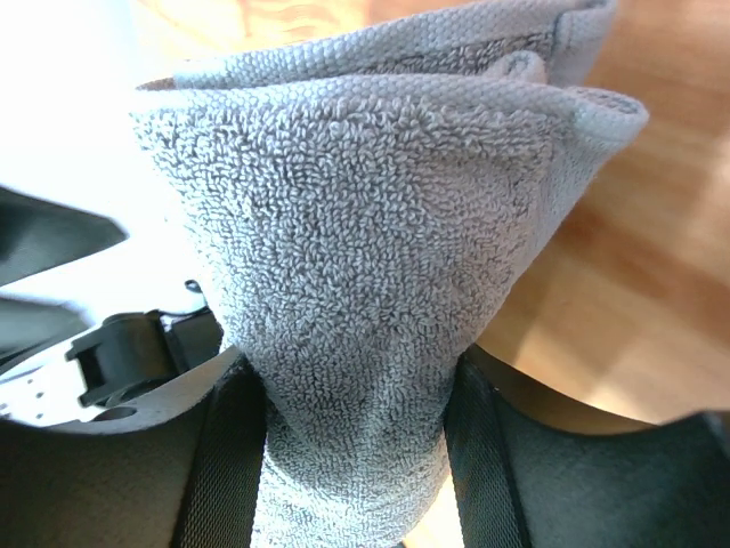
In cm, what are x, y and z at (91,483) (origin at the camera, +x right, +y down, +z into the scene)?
(-3.1, 2.5, 5.1)

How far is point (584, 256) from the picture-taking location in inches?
4.82

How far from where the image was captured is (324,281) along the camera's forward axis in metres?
0.087

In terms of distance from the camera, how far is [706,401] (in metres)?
0.106

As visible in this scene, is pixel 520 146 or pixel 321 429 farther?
pixel 321 429

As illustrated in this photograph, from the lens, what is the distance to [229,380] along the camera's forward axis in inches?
3.73

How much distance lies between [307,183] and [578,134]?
49 millimetres

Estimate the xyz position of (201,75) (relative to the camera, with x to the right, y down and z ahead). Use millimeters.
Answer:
(-29, -36, 81)

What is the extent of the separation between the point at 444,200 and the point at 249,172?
0.034m

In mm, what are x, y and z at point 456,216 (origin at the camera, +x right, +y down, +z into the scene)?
(18, -10, 81)

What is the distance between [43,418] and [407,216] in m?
0.445

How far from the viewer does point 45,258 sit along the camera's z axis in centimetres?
20.6

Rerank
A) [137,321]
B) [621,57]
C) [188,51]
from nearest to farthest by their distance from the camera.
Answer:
[621,57] → [188,51] → [137,321]

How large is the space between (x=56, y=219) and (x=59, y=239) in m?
0.011

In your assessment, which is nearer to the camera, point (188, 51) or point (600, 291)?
point (600, 291)

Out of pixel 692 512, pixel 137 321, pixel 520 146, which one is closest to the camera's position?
pixel 692 512

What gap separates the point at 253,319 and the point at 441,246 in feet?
0.138

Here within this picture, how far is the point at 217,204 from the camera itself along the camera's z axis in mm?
79

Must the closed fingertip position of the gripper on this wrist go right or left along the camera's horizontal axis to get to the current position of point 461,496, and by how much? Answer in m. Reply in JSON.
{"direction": "right", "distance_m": 0.027}

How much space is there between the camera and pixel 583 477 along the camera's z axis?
0.053 m

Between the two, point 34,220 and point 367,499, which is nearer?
point 367,499

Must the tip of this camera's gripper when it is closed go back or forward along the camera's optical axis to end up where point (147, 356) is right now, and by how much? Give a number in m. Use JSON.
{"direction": "forward", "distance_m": 0.274}

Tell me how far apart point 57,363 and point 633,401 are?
459 mm

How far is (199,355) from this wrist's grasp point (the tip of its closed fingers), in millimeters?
355

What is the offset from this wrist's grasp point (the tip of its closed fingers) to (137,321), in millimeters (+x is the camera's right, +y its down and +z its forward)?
(-220, 29, 287)

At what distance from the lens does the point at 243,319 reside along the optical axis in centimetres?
9.5

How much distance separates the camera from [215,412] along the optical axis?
0.084 metres
